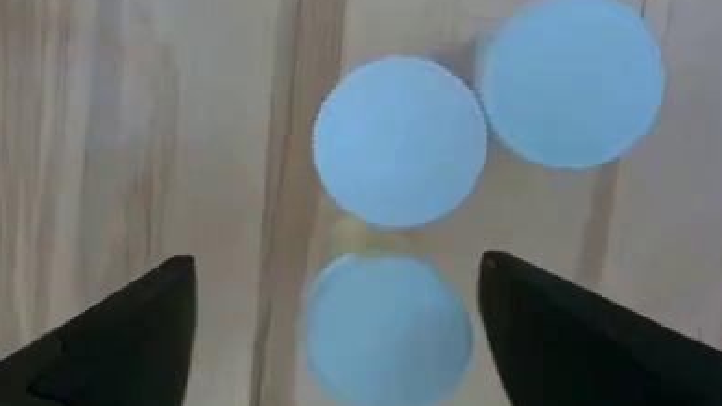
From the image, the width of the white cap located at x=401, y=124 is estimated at 25 mm.
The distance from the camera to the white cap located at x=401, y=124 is 90 mm.
